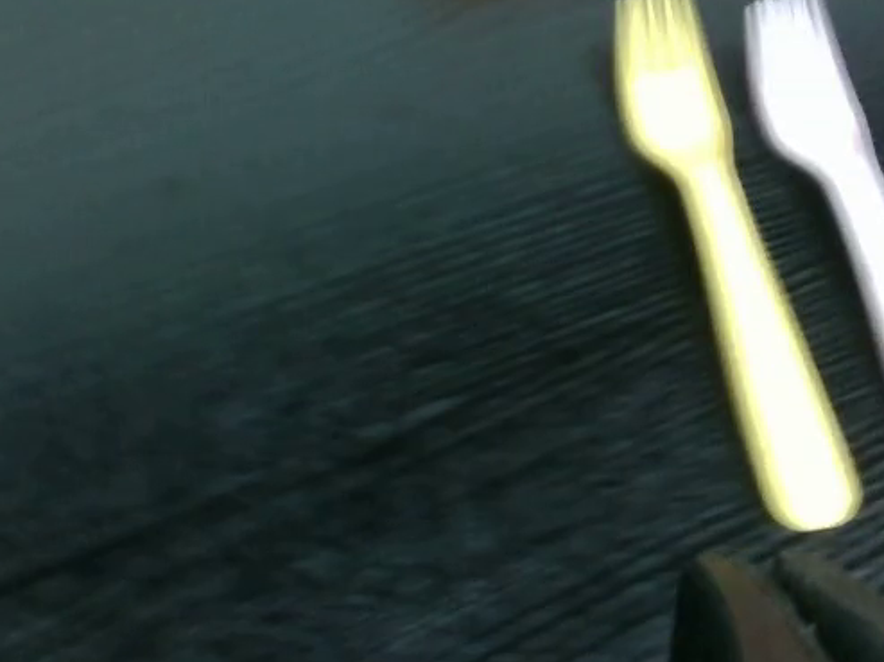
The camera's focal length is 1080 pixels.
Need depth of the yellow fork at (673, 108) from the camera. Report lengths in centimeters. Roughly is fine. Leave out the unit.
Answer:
34
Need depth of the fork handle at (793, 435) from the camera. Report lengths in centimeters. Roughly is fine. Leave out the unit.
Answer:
32
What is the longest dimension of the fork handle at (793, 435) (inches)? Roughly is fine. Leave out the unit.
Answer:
4
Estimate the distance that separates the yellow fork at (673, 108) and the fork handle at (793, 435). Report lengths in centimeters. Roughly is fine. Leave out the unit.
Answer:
11
